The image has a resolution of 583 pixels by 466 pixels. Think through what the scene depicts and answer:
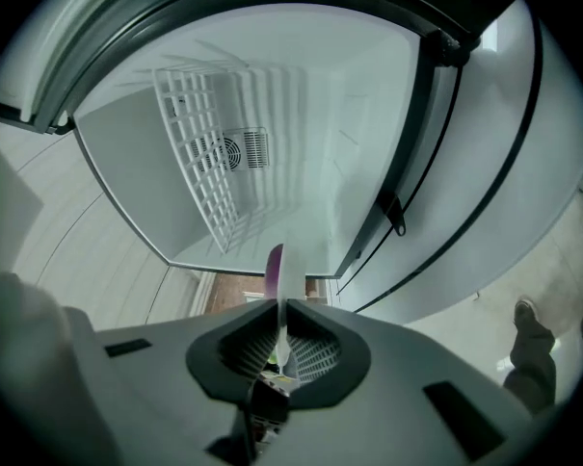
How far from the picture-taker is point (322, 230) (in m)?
0.387

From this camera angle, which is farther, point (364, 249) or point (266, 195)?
point (266, 195)

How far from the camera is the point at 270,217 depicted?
41.9 centimetres

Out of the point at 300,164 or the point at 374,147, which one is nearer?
the point at 374,147

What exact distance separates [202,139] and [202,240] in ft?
0.863

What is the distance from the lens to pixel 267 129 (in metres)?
0.280

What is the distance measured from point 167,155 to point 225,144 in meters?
0.143

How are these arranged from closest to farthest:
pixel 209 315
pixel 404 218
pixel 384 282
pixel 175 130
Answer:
1. pixel 209 315
2. pixel 404 218
3. pixel 384 282
4. pixel 175 130

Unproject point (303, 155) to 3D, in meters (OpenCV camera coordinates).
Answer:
(0.029, -0.187, 0.326)

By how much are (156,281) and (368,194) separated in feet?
9.029

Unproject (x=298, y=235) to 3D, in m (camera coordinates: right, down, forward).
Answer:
(0.018, 0.006, 0.378)

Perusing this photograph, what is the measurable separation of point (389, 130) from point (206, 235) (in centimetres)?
43.4

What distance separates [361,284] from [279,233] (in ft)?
0.757

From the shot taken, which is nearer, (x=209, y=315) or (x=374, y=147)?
(x=209, y=315)

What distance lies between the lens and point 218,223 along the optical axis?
0.974ft

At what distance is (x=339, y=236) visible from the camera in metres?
0.263

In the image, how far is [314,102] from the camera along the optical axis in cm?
23.5

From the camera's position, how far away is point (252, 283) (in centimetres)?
292.3

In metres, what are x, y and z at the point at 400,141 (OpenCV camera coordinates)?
(0.106, -0.088, 0.108)

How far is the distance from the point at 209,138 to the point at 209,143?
0.014 m

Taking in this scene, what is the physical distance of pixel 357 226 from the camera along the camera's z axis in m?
0.202

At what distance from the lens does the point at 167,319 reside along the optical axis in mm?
1775

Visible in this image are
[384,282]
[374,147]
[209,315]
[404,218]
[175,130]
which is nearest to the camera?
[209,315]
